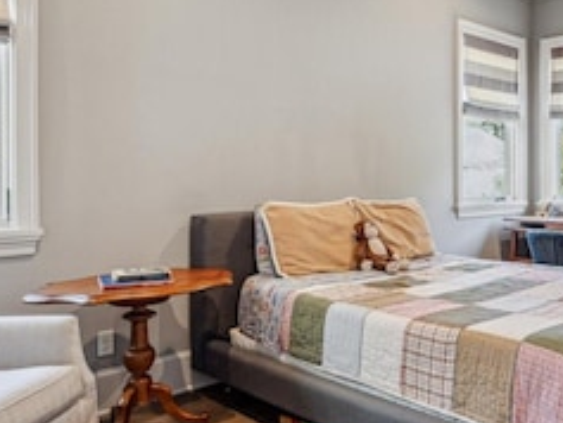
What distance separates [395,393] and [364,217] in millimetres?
1498

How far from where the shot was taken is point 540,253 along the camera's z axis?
12.1 ft

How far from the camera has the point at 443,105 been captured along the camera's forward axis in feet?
15.5

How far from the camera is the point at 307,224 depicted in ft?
11.2

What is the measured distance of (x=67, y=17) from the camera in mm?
3119

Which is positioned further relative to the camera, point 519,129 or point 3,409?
point 519,129

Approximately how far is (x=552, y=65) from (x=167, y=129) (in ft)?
12.2

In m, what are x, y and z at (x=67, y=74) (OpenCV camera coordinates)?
(-0.96, -0.66, 3.12)

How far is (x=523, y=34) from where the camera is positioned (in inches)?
211

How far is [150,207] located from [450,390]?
1927 mm

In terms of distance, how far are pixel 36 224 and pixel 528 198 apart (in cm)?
422

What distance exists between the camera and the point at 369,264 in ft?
11.3

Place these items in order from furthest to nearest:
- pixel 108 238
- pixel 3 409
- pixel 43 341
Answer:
1. pixel 108 238
2. pixel 43 341
3. pixel 3 409

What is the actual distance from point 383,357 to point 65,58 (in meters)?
2.05

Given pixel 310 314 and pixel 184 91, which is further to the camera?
pixel 184 91

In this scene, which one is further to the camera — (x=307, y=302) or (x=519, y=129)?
(x=519, y=129)

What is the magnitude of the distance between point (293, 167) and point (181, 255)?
91 cm

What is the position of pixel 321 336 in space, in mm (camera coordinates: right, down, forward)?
(204, 537, 2663)

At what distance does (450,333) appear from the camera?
2129 mm

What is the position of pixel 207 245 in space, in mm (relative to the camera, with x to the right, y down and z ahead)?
(-346, 177, 3401)

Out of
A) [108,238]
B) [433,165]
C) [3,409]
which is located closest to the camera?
[3,409]

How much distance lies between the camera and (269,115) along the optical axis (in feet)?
12.5

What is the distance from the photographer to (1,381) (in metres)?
2.16
